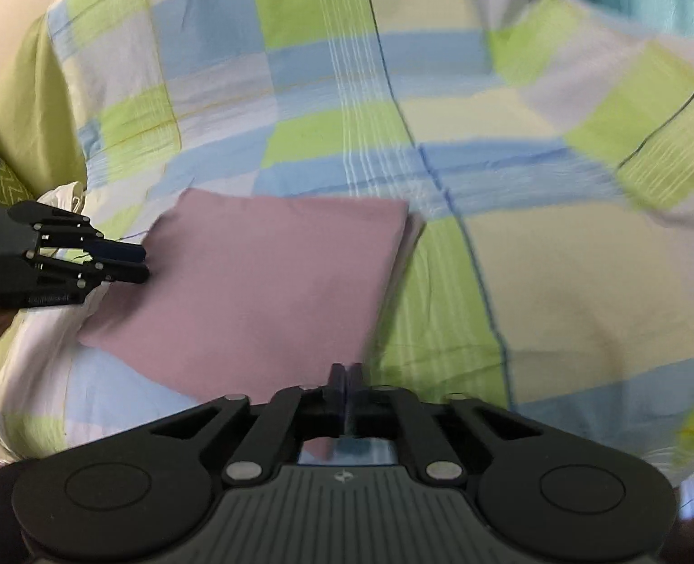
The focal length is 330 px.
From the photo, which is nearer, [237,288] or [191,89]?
[237,288]

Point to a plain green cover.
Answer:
(26, 107)

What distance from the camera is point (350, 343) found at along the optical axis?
0.199 meters

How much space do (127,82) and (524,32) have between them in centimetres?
62.5

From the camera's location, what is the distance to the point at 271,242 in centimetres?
26.4

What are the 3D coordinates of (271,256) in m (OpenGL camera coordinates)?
(-0.057, 0.020, -0.255)

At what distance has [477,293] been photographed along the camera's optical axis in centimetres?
20.2

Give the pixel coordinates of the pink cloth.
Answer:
(266, 284)

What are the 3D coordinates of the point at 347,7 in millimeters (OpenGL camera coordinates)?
(2, 414, -384)

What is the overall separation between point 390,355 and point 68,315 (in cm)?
36.1

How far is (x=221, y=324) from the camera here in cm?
22.9

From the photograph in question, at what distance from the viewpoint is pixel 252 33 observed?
400 mm

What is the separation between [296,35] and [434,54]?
8.17 inches

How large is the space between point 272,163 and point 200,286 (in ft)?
0.604

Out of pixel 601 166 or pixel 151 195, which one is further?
pixel 151 195

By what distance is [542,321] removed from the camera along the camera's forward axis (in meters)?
0.179

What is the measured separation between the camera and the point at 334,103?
43.4 centimetres

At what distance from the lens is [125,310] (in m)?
0.261

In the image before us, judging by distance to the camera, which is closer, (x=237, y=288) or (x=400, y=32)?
(x=237, y=288)
